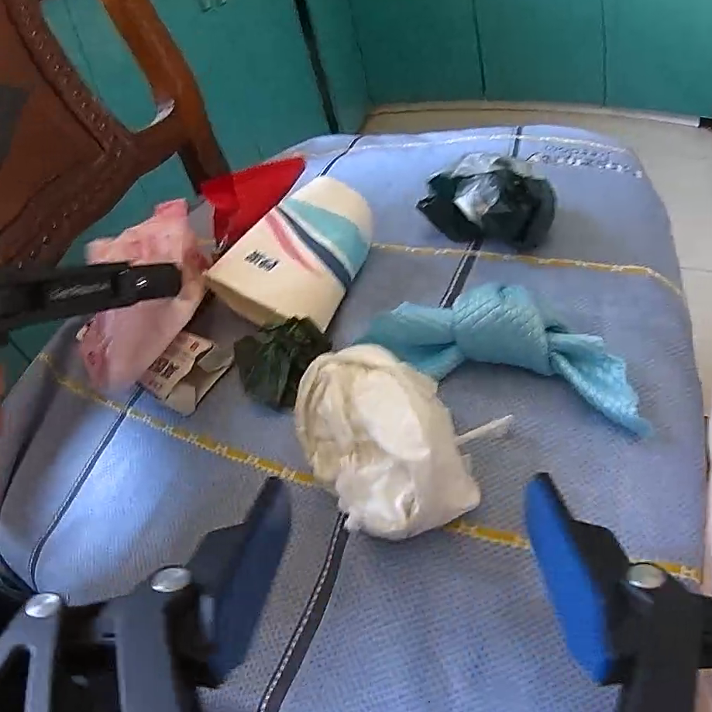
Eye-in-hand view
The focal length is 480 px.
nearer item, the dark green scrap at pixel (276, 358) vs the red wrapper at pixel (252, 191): the dark green scrap
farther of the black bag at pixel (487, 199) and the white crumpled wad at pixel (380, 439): the black bag
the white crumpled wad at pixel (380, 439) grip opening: 5.1 centimeters
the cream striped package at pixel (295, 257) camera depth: 23.9 centimeters
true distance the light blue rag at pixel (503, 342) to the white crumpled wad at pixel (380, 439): 6.9 centimeters
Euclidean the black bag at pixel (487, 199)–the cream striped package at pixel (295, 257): 10.8 centimeters
